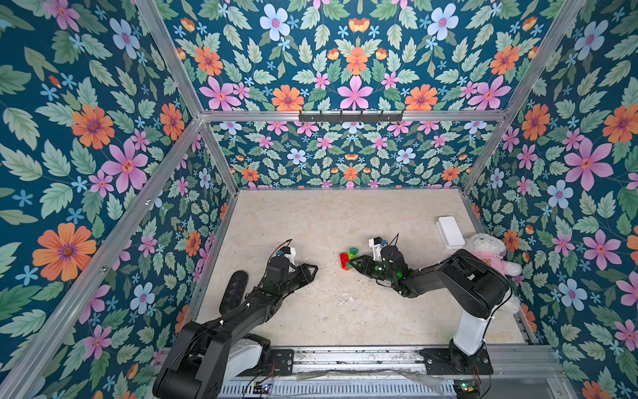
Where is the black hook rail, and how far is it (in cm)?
(341, 117), 94.5 cm
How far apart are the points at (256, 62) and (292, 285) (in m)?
0.74
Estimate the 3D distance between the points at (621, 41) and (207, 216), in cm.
139.8
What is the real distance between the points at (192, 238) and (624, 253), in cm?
130.6
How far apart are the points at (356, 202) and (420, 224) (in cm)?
31.4
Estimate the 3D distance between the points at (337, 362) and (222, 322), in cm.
44.3
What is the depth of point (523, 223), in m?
0.90
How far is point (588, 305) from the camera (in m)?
0.67
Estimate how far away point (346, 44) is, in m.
0.77
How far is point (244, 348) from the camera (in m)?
0.59
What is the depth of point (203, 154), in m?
1.01
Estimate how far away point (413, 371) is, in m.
0.74
